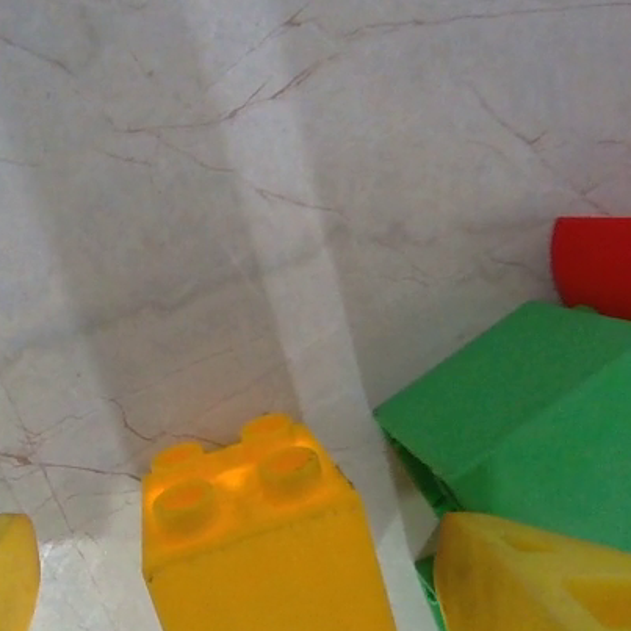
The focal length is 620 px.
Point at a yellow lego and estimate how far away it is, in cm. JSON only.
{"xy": [256, 572], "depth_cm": 8.4}
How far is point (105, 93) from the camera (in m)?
0.101
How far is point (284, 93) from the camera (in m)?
0.106
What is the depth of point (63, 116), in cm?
10.1
